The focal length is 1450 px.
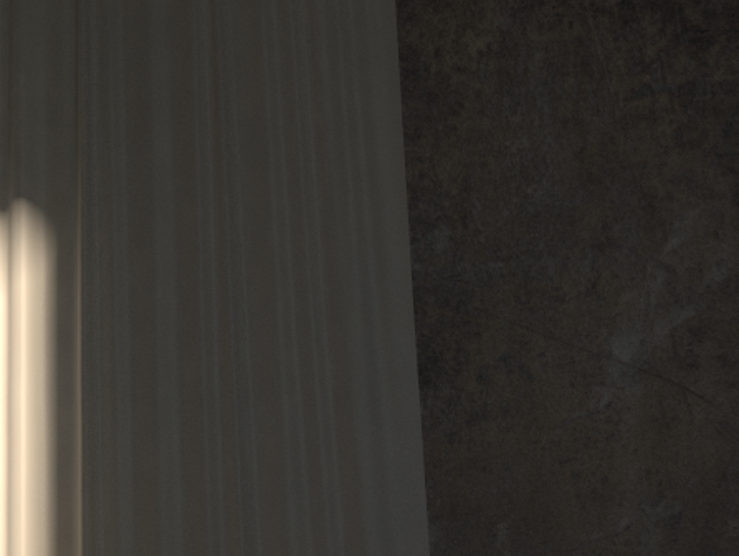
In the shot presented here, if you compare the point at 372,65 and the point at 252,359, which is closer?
the point at 252,359

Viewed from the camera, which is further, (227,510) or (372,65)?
(372,65)

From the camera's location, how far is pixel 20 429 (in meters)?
6.89

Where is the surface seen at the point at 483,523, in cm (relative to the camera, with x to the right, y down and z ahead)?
(54, 116, 681)

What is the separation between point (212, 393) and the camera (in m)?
6.93

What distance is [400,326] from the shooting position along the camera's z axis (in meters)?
7.03

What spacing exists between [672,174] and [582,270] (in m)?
0.67

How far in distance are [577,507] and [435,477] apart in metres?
0.69

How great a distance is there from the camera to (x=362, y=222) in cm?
723

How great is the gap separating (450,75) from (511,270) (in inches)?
43.5

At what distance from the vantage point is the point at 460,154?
7.49 metres

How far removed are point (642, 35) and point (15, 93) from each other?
320 centimetres

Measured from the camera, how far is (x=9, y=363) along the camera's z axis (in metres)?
7.06

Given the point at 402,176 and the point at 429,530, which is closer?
the point at 429,530

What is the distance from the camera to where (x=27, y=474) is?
681cm

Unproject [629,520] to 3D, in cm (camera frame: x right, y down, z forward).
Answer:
(122, 114, 677)

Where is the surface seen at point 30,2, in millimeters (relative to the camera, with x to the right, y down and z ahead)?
(-1755, -1406, 7742)

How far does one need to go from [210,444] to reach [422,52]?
7.72ft

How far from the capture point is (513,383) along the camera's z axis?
277 inches

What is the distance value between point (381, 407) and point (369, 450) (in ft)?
0.74

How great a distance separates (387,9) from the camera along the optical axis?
301 inches
